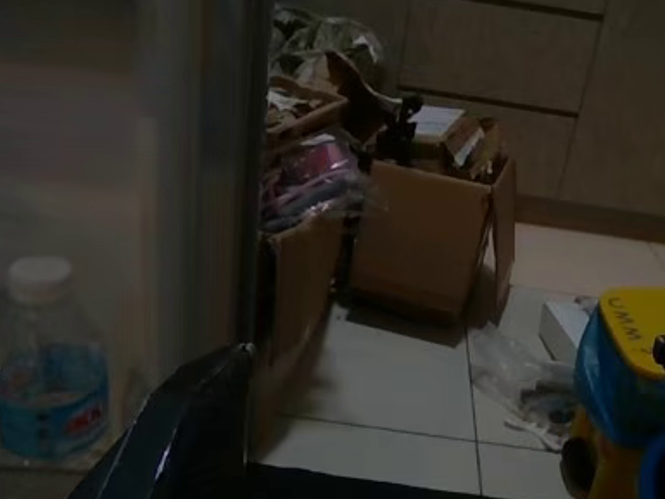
What is the depth value of point (462, 284)?
Options: 1112 millimetres | 686 millimetres
1112 millimetres
Tell me by how much point (329, 342) is farther from the camera than point (320, 209).
Options: 213 millimetres | 105 millimetres | 52 millimetres
213 millimetres
Depth-wise, point (638, 435) or point (429, 116): which comes first?
Options: point (429, 116) | point (638, 435)
point (638, 435)
Say how far point (329, 342) is from point (320, 209).
Options: 291 millimetres | 133 millimetres
291 millimetres
What's the distance to point (61, 453) from the camera position?
Options: 523 millimetres | 351 millimetres
351 millimetres
If you stretched a string from point (268, 2) straight to point (61, 453), how long would it be?
Options: 119 millimetres | 241 millimetres
241 millimetres
Point (638, 435) to point (429, 116), how far?
Options: 360 millimetres | 613 millimetres
613 millimetres
